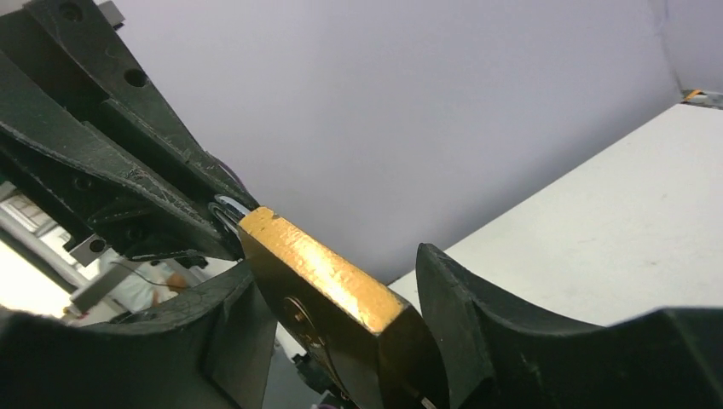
Of the point at 494,239 and the point at 419,255, the more remote from the camera is the point at 494,239.
The camera sees the point at 186,54 at a depth of 0.658 m.
Looking through the camera, the point at 408,118 is about 0.723 m away.
The scene depth at the point at 504,142 is 0.752 m.
